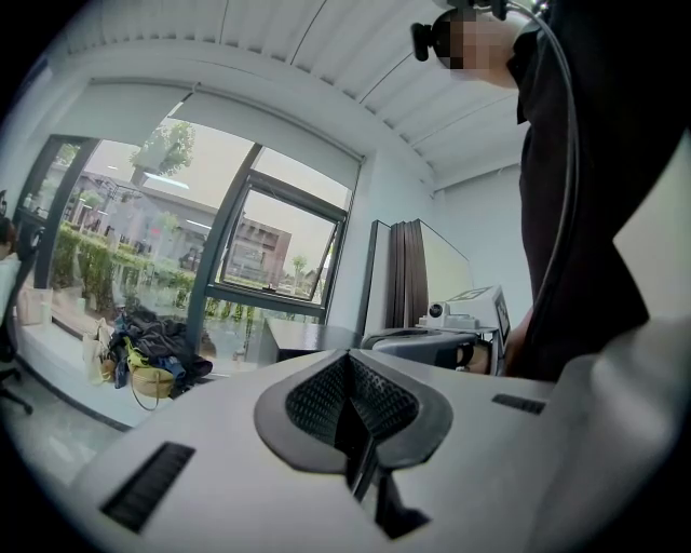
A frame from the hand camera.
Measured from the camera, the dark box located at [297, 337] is 42.9 centimetres away.
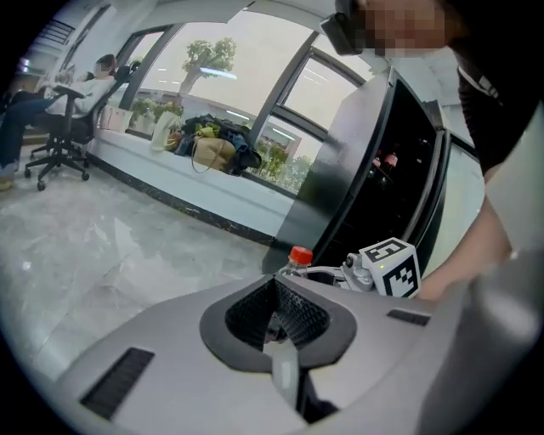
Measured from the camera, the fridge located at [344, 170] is 33.3 centimetres away.
